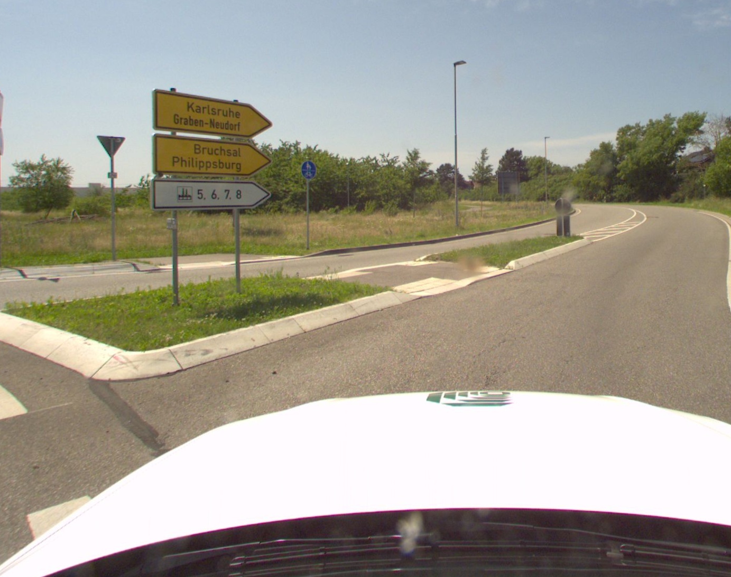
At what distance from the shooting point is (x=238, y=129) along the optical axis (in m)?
7.59

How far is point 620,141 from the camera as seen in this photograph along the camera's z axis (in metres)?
64.9

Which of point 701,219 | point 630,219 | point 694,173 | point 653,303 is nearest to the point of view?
point 653,303

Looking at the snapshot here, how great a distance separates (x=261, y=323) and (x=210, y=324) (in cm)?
53

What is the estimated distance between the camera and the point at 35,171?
69.4 meters

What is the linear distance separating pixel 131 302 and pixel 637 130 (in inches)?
3052

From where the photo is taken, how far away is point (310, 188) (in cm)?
5469

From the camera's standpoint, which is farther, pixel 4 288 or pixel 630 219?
pixel 630 219

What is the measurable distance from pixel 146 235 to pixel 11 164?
5760 cm

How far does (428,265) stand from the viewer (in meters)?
11.9

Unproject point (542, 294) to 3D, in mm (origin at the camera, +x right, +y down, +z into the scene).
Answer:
(2956, 121, 8277)

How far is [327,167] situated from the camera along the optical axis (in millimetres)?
56165

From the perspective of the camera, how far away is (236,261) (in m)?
15.5

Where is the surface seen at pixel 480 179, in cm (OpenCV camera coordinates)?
(937, -866, 4006)

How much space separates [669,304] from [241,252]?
14.0 metres

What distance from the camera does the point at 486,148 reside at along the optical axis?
39.7 m

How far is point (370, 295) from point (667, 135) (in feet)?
227

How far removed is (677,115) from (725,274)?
66030 millimetres

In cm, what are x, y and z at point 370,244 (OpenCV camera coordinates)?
(27, -156, 1840)

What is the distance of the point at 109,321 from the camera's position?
6.65 metres

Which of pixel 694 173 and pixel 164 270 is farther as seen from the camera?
pixel 694 173

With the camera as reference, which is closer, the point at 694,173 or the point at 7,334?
the point at 7,334

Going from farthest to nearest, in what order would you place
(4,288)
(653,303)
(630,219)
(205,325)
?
(630,219), (4,288), (653,303), (205,325)
